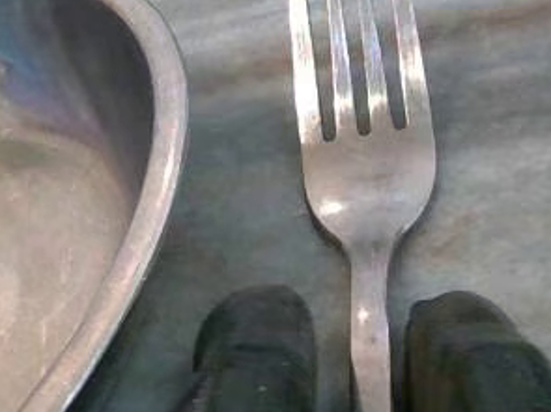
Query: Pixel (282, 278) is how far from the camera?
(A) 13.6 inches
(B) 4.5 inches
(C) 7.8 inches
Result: B
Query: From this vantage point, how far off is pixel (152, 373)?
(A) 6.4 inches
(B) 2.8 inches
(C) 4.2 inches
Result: C
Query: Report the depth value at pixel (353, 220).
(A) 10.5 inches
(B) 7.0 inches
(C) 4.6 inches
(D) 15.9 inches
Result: C
